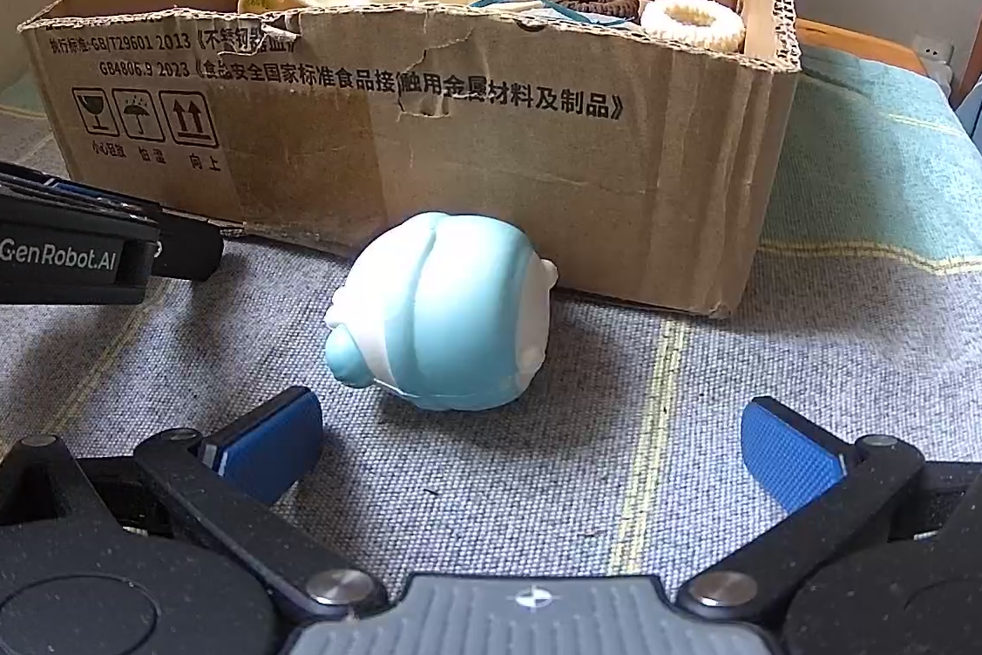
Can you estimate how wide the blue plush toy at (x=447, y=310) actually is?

About 5.0 cm

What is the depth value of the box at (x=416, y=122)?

About 15.8 cm

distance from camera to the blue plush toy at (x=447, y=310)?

About 13.2 cm

